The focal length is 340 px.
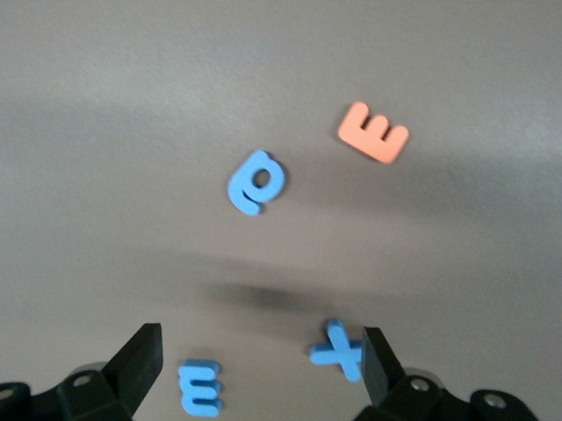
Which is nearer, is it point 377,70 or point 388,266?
point 377,70

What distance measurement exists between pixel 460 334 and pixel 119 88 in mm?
242

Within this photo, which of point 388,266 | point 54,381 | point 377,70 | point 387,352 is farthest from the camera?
point 54,381

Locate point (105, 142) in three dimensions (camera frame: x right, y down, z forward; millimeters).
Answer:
(-104, -42, 198)

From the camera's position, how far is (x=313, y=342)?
209 mm

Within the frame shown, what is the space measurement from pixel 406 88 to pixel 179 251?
0.157 meters

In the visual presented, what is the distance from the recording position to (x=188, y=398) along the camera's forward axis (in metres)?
0.221

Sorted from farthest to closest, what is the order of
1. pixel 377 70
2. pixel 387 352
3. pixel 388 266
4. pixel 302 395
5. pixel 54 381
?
pixel 54 381 → pixel 302 395 → pixel 388 266 → pixel 377 70 → pixel 387 352

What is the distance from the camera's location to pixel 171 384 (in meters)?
0.228

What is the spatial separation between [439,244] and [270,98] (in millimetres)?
123

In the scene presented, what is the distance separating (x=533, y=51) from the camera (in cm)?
16.4

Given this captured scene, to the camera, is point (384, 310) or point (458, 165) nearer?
point (458, 165)

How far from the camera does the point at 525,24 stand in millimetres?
162

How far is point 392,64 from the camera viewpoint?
0.172 m

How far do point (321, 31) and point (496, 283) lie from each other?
0.167 metres

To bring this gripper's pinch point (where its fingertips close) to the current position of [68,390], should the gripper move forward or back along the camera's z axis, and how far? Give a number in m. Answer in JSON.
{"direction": "back", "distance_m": 0.065}

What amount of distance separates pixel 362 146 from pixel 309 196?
0.128 feet

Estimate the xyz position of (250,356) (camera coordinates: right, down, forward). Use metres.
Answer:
(-0.021, 0.091, 0.217)

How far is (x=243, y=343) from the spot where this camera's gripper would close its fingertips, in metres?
0.057

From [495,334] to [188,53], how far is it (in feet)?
0.768

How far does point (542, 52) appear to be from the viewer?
0.163m

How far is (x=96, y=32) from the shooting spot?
185 millimetres

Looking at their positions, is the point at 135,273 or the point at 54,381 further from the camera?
the point at 54,381

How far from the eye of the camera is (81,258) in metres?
0.215

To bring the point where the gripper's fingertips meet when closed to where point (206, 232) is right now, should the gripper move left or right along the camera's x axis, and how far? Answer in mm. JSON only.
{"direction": "left", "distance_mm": 35}

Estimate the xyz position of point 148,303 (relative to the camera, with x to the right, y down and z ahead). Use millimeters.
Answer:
(-86, 57, 217)

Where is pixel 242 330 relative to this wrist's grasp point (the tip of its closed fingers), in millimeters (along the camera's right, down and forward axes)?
(-15, 11, 49)
